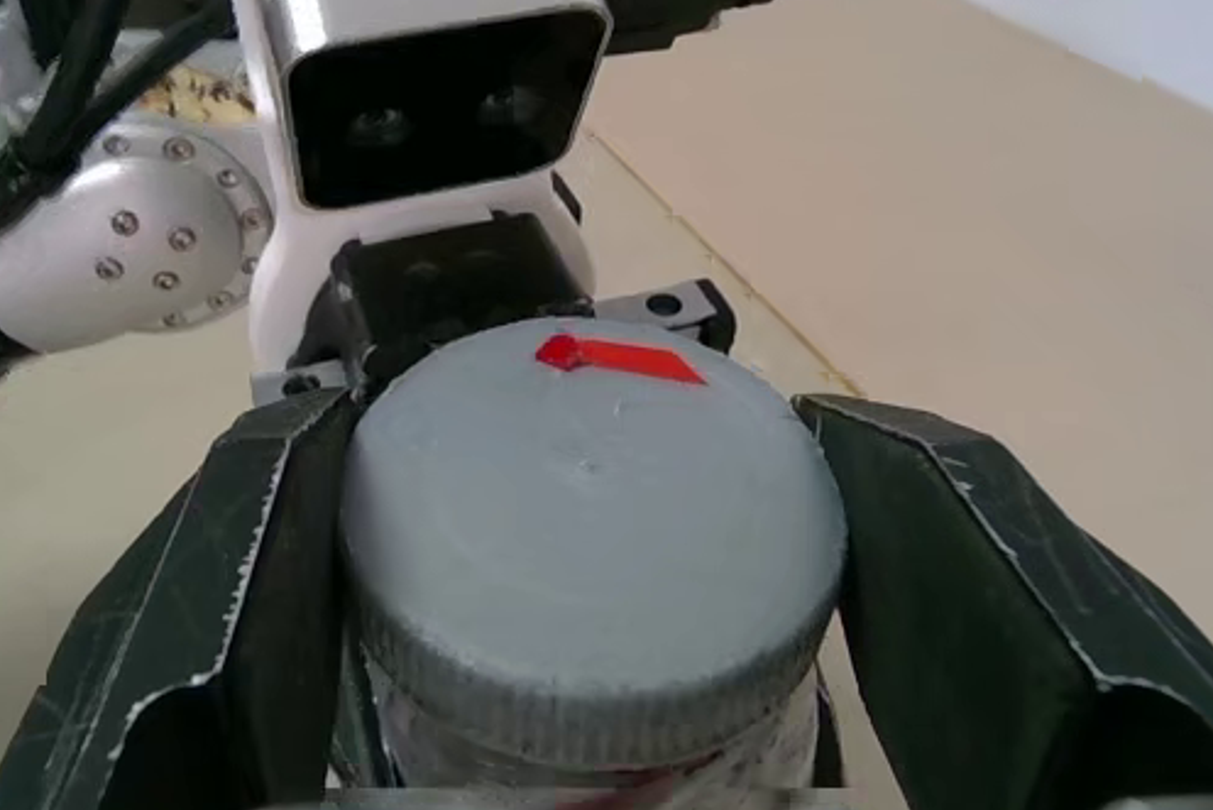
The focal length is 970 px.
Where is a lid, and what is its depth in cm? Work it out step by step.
Location: (595, 551)
Edge pixels: (346, 543), (844, 543)
Size in pixels = 844 − 346 = 498 px
True size ≈ 4.4 cm
Depth = focal length × true size ÷ size in pixels = 970 × 4.4 ÷ 498 = 8.6 cm
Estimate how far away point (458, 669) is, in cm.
7.6
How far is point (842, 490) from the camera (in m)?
0.092
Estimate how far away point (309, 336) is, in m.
0.160
